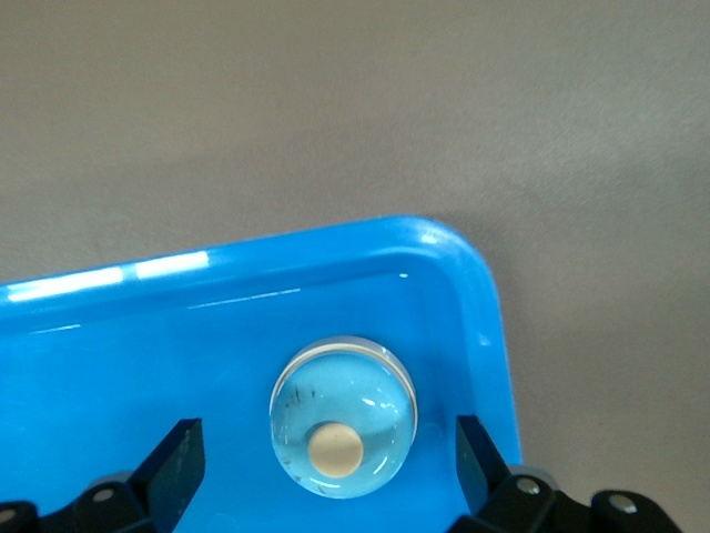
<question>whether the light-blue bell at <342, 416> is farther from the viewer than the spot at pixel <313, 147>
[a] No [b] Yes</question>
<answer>[a] No</answer>
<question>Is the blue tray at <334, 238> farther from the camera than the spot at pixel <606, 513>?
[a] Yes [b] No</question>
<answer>[a] Yes</answer>
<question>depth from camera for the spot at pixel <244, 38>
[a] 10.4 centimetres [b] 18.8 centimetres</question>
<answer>[b] 18.8 centimetres</answer>
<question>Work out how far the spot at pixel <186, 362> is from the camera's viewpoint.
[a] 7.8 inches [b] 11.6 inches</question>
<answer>[a] 7.8 inches</answer>
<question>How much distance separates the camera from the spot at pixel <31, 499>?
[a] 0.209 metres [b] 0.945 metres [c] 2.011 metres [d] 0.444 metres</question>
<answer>[a] 0.209 metres</answer>
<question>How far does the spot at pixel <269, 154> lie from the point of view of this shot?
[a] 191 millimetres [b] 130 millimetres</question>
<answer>[a] 191 millimetres</answer>
